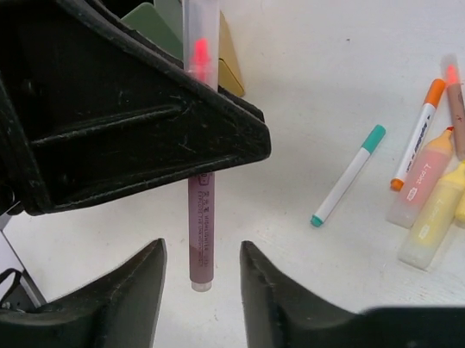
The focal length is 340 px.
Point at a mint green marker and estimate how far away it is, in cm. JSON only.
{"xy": [376, 135], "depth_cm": 34.4}
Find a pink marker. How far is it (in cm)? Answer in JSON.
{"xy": [430, 164], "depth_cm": 30.0}
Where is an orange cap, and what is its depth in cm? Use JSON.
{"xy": [437, 85], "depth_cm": 33.0}
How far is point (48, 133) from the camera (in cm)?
11.0
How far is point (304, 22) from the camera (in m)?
0.48
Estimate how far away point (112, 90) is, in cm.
11.1
